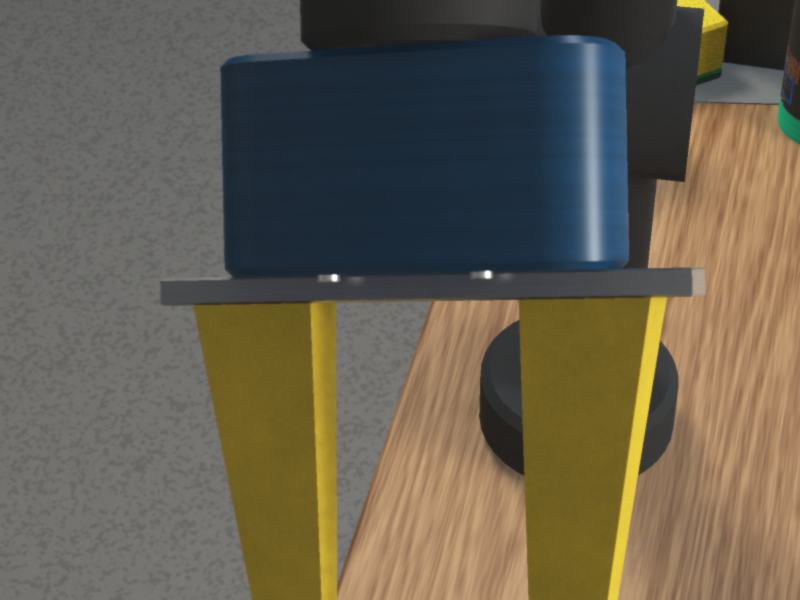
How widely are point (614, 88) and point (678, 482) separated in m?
0.514

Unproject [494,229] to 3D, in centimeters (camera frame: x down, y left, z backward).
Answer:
(-1.4, -1.9, -40.8)

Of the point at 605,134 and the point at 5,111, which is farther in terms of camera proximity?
the point at 5,111

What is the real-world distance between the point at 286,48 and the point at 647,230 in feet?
4.724

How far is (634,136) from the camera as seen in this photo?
769mm

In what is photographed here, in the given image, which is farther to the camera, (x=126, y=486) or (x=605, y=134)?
(x=126, y=486)

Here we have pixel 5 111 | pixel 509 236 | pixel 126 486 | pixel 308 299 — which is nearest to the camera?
pixel 509 236

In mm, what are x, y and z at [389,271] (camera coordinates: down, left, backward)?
(-6, 2, -417)

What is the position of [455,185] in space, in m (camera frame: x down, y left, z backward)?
(-0.023, -0.011, -0.410)

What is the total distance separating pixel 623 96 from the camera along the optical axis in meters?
0.418

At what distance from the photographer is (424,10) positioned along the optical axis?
15.94 inches

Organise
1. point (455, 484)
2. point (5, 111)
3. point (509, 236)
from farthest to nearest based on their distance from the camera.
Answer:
point (5, 111), point (455, 484), point (509, 236)

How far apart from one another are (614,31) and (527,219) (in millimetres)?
359

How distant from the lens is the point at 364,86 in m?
0.417

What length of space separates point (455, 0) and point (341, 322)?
1.506 meters

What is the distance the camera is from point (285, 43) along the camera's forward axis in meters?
2.238

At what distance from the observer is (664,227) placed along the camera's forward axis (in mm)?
1030

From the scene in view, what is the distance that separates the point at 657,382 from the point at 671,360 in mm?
18

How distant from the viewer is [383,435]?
180.1 cm

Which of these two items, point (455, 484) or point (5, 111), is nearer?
point (455, 484)

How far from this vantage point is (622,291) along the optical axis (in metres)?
0.409

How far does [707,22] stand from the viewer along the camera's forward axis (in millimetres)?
1094

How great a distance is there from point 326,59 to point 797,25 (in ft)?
2.179
